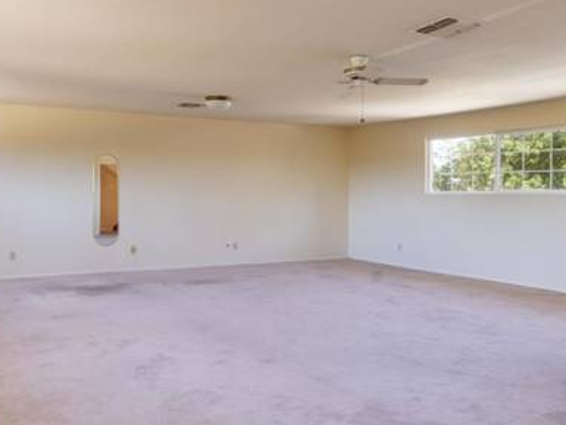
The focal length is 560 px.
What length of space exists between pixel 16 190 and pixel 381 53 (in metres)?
5.40

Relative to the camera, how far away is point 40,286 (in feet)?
22.8

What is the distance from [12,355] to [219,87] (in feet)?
11.1

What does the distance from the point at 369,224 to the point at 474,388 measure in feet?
20.8

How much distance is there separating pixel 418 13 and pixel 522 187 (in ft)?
15.3

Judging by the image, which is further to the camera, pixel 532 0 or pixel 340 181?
pixel 340 181

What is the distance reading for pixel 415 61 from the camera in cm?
480

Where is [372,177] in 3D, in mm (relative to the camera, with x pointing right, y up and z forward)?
(1548, 635, 9806)

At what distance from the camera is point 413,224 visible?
8.98 m

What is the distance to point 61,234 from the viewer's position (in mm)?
7812

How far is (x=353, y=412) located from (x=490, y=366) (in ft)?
4.46

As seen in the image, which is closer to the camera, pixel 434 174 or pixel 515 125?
pixel 515 125

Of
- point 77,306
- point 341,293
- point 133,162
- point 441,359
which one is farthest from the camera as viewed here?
point 133,162

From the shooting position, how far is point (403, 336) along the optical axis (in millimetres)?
4874

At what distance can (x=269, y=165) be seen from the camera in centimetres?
956

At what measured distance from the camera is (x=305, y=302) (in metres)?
6.28

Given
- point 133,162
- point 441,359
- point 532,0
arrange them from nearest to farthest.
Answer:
point 532,0, point 441,359, point 133,162

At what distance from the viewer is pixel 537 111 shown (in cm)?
717

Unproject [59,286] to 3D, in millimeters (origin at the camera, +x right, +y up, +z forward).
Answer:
(-2789, -902, 6966)

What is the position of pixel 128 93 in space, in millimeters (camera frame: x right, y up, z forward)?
(-1823, 1409, 6450)

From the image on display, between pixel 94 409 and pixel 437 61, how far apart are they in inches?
148

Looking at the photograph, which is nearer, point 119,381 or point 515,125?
point 119,381

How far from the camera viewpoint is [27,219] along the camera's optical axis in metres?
7.56
